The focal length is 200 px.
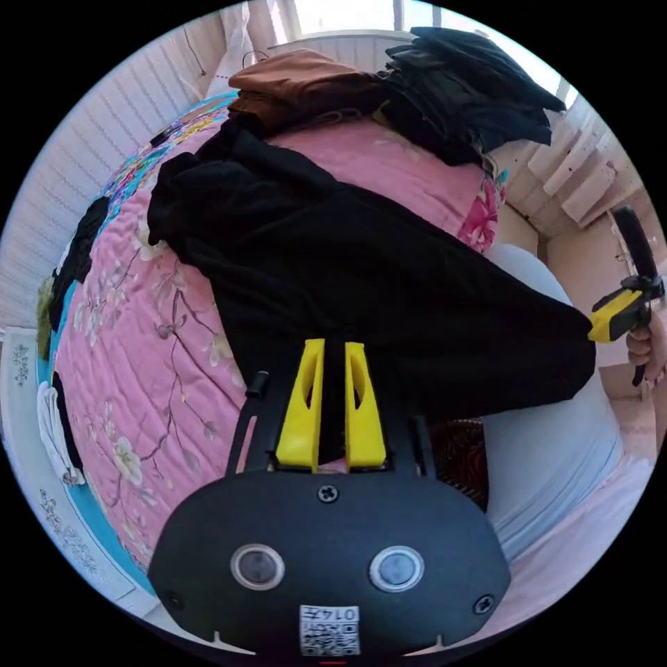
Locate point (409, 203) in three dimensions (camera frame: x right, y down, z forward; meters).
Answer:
(0.104, -0.196, 0.229)

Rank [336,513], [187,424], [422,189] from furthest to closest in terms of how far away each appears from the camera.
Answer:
1. [422,189]
2. [187,424]
3. [336,513]

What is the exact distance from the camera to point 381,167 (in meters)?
0.243

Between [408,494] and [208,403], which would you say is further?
[208,403]

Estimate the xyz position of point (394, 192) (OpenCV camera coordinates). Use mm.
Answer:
(85, -216, 232)

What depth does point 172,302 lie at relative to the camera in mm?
203

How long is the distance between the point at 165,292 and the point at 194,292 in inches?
2.47

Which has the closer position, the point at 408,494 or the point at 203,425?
the point at 408,494

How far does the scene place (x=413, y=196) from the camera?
232 millimetres

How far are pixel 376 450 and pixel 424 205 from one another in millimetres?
312

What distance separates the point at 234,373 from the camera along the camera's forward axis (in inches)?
7.27

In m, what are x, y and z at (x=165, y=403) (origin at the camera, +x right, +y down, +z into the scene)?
(-0.211, 0.077, 0.179)

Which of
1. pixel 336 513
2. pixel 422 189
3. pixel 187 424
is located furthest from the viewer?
pixel 422 189

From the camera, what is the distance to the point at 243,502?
0.134ft

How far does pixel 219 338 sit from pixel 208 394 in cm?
6.2

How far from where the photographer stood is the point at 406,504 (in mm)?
42

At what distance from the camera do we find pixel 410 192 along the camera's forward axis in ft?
0.767

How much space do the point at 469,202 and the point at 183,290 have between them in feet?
1.558

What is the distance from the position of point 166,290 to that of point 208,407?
0.177 m

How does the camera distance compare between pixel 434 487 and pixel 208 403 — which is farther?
pixel 208 403

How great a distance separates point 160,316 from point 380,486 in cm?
30.4

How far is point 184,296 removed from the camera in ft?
0.668

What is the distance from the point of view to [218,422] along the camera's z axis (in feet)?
0.575
